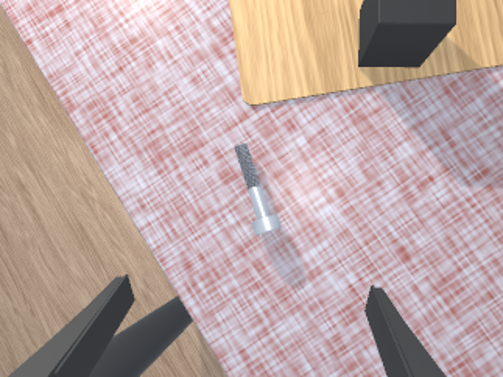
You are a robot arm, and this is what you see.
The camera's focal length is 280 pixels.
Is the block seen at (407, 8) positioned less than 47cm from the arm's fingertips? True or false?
true

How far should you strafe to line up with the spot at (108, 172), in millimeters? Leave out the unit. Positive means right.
-144

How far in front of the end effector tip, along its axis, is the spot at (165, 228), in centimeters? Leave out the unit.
11.8

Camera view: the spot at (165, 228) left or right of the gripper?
left

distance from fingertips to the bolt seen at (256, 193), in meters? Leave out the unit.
0.118

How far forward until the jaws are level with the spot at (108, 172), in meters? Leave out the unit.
0.146

